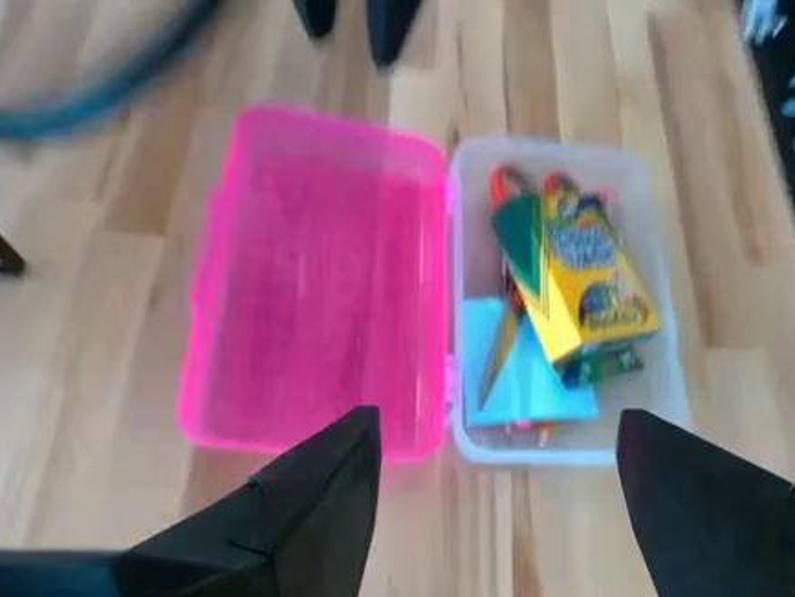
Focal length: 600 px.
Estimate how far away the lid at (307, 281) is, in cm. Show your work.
True size ≈ 16.1 cm
Endpoints: (194, 272), (448, 294)
Size in the image = √((448 - 194)² + (294 - 272)²) = 255 px
Depth = focal length · true size / size in the image = 600 · 16.1 / 255 = 37.9 cm
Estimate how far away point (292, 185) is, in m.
0.41
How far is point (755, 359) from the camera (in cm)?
40.7
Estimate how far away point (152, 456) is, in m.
0.32
